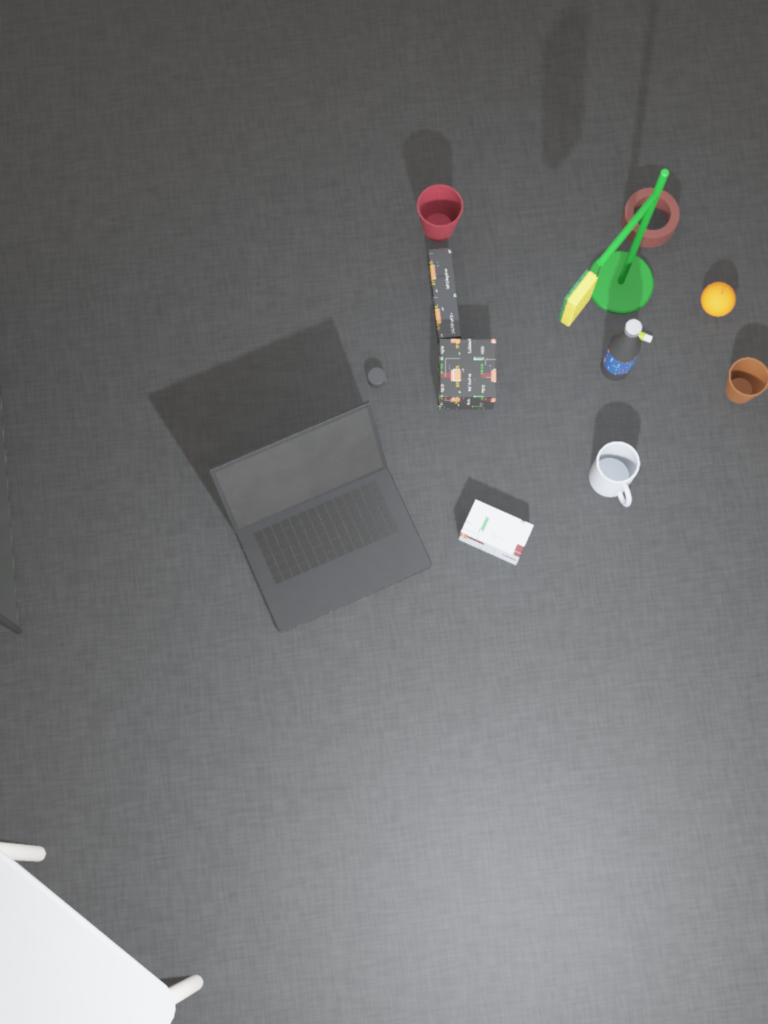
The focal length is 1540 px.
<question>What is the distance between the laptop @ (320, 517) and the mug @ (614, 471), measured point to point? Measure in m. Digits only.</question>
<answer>0.59</answer>
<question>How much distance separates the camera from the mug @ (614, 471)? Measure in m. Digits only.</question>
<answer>3.06</answer>
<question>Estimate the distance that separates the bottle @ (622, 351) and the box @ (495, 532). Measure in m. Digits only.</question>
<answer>0.42</answer>
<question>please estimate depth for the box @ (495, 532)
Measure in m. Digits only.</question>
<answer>2.96</answer>
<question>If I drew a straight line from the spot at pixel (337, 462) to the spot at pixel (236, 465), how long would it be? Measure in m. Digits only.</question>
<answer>0.21</answer>
